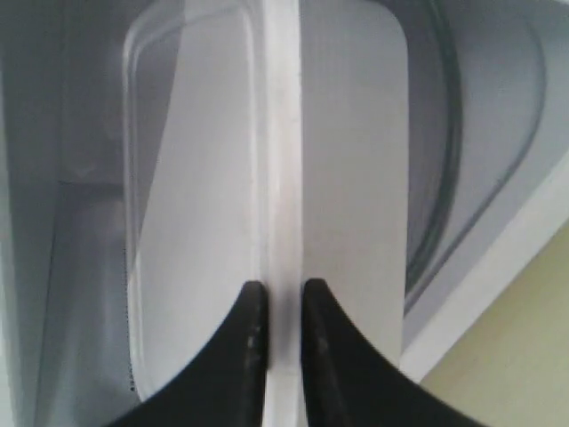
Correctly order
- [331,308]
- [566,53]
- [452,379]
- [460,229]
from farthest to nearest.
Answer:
[452,379] > [460,229] > [566,53] > [331,308]

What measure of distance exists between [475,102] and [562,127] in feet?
0.14

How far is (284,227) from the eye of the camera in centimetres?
12.0

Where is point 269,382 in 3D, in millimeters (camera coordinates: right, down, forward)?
(-3, 50, 118)

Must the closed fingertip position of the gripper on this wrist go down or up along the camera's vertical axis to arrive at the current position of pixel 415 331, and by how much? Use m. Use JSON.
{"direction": "down", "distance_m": 0.037}

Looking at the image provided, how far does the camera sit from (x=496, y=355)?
24.2 cm

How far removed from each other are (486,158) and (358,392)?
157 mm

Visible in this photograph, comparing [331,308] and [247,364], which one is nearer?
[247,364]

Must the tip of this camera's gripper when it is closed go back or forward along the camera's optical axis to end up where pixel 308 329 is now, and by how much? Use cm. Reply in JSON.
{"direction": "back", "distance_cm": 2.4}

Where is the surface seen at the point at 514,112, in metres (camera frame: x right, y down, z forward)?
(0.095, -0.034, 0.182)

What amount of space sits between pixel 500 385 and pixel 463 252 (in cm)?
9.0

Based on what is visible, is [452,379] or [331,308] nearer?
[331,308]

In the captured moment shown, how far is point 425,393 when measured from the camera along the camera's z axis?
0.222ft

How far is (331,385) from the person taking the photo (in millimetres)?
71

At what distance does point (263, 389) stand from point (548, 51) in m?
0.16

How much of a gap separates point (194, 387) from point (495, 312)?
0.22 metres

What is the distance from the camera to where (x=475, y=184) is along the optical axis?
7.86 inches

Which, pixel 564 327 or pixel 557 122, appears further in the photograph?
pixel 564 327

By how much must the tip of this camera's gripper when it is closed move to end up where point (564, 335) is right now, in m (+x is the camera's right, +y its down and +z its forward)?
(0.134, 0.035, 0.088)

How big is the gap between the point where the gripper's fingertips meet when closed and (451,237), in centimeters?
12.2

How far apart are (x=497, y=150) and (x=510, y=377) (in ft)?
0.41

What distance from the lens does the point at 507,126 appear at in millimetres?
185

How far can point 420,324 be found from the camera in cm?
22.1

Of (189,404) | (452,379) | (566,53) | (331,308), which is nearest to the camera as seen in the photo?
(189,404)

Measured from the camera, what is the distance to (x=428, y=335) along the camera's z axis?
0.23 m

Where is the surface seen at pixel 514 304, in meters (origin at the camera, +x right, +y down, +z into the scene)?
(0.122, 0.058, 0.234)

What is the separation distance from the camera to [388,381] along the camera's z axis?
7.1 cm
